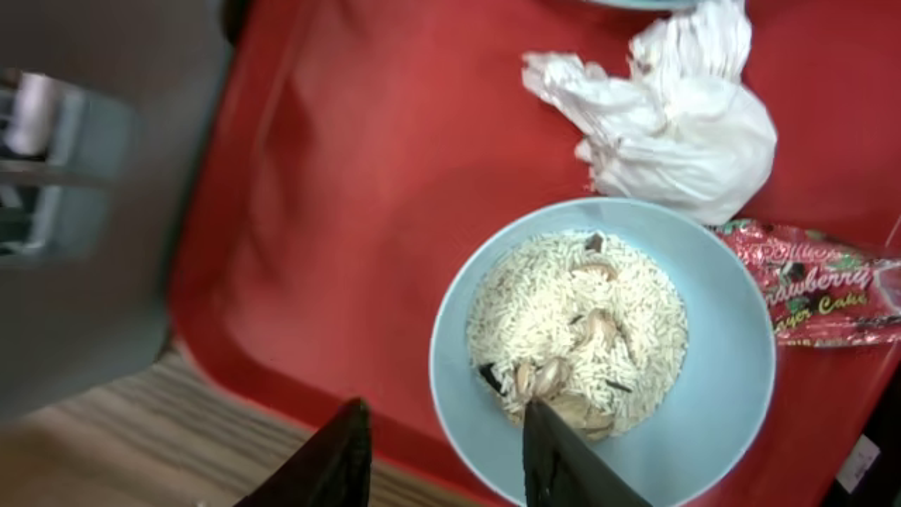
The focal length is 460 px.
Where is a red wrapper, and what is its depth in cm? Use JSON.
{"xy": [831, 288], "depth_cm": 18.3}
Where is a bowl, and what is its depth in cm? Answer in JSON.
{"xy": [677, 452], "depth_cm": 17.8}
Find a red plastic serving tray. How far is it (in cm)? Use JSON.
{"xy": [389, 148], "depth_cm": 20.3}
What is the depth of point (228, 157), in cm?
20.0
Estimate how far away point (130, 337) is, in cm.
19.9
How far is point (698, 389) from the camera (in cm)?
18.3
